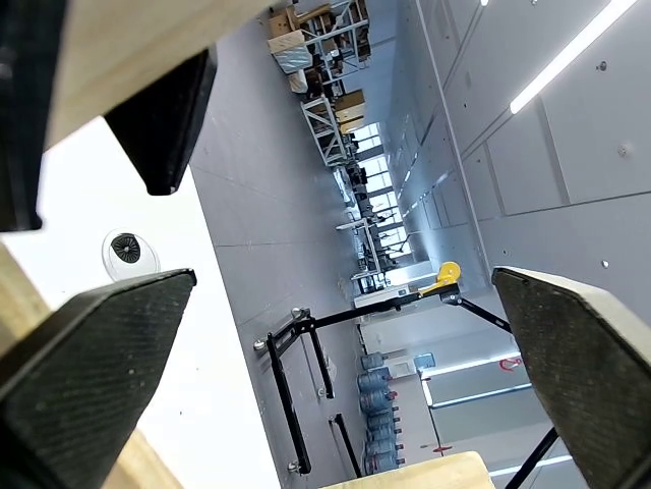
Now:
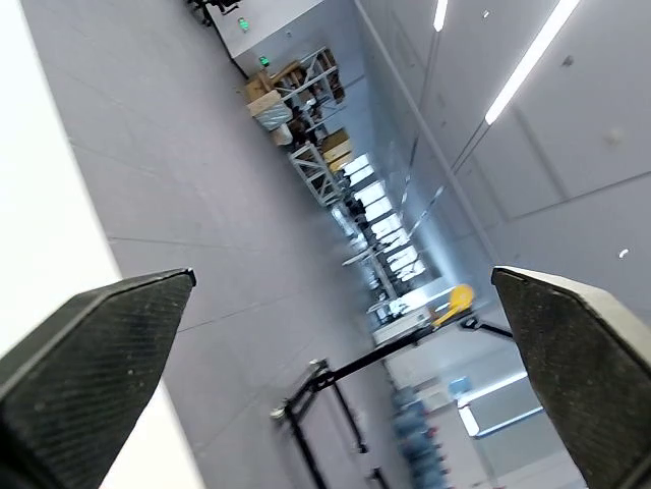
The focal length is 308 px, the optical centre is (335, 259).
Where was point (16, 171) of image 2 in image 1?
out of view
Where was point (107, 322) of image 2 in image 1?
on the gripper
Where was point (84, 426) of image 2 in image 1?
on the gripper
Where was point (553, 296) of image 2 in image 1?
on the gripper
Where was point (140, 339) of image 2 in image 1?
on the gripper
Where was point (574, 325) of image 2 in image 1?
on the gripper
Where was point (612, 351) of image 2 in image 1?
on the gripper
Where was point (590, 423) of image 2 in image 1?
on the gripper
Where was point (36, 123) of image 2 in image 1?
out of view
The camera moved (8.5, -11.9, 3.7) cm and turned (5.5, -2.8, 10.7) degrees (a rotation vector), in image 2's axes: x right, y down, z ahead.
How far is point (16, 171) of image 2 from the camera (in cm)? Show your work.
In image 1: out of view, so can't triangulate
Depth: about 34.1 cm
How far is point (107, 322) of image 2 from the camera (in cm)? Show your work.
In image 1: it moves with the camera, so can't triangulate
Depth: about 6.2 cm
